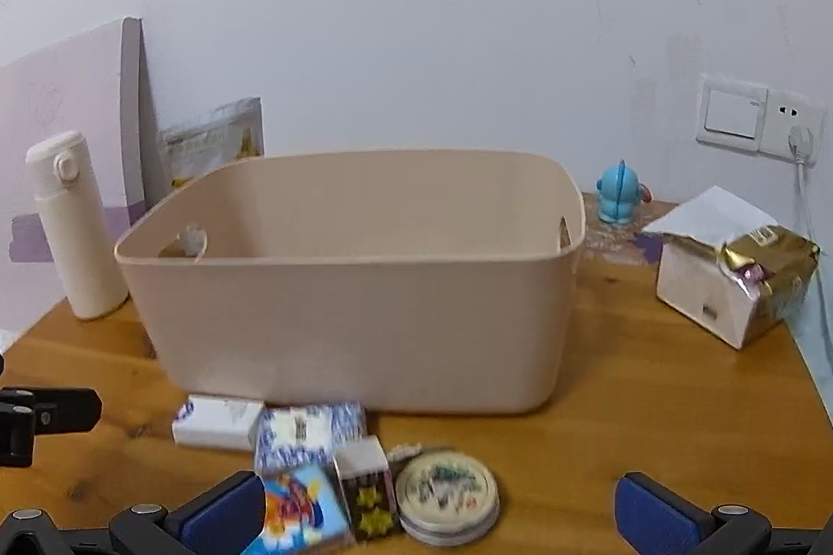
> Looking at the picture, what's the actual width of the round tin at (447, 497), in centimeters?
5.1
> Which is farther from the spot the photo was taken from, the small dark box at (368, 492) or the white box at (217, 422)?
white box
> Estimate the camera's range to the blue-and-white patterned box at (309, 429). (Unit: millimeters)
310
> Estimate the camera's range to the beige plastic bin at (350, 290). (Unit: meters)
0.279
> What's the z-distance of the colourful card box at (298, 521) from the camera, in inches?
10.1
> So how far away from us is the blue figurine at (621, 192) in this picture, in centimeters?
56.7
